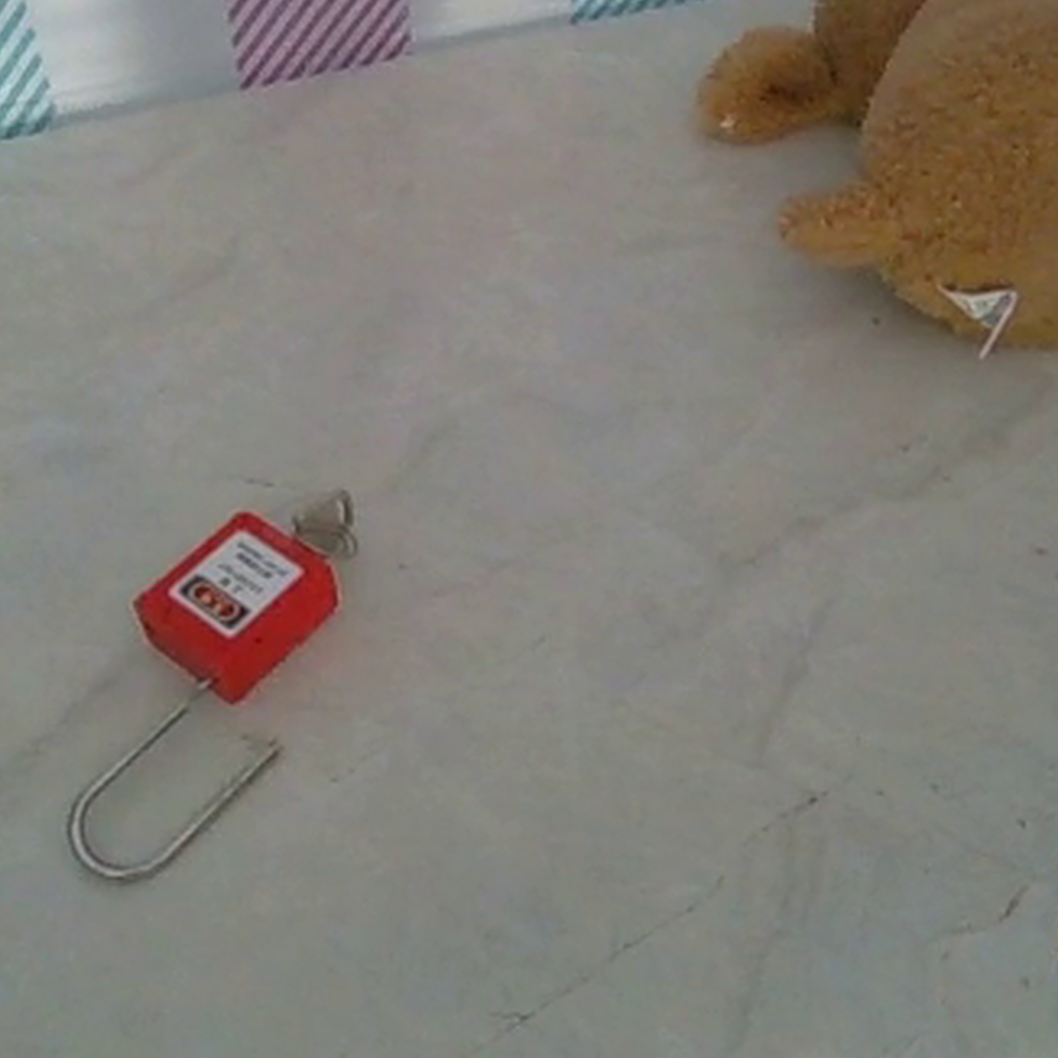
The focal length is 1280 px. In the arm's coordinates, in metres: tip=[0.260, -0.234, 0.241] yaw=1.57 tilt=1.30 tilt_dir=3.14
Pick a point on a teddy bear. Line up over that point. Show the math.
Teddy bear: at (1014, 53)
Where the gripper would land: below the picture
Offset right in the picture: about 0.171 m
Offset up in the picture: about 0.336 m
Picture right, in the arm's axes = (cos(yaw), sin(yaw)) = (cos(1.57), sin(1.57)) = (0.001, 1.000)
Picture up, in the arm's axes = (-sin(yaw), cos(yaw)) = (-1.000, 0.001)
Move = offset right * picture right + offset up * picture up = 0.171 * (0.001, 1.000) + 0.336 * (-1.000, 0.001) = (-0.336, 0.171) m
Target = tip + move = (0.260, -0.234) + (-0.336, 0.171) = (-0.076, -0.063) m
Distance to move = sqrt((-0.336)^2 + 0.171^2) = 0.377 m
Already lined up (within 0.02 m)? 0.377 >= 0.02, so no
